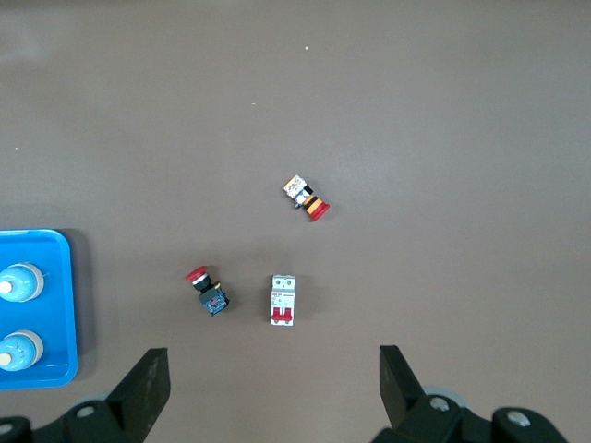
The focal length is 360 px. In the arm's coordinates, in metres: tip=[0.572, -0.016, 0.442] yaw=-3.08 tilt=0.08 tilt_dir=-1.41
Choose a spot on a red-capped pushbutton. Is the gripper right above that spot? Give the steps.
Red-capped pushbutton: pixel (199, 271)
Spot straight below the gripper: (291, 248)
Error right in the picture: about -0.148 m
Error up in the picture: about -0.033 m
Picture right, in the arm's axes = (cos(yaw), sin(yaw)) = (cos(-3.08), sin(-3.08)) = (-0.998, -0.062)
Picture up, in the arm's axes = (-sin(yaw), cos(yaw)) = (0.062, -0.998)
Move = error right * picture right + error up * picture up = -0.148 * (-0.998, -0.062) + (-0.033) * (0.062, -0.998) = (0.146, 0.042) m
New position = tip + move = (0.572, -0.016) + (0.146, 0.042) = (0.718, 0.026) m
Length of the move = sqrt(0.146^2 + 0.042^2) = 0.152 m
Lined up (within 0.02 m)? 0.152 >= 0.02, so no
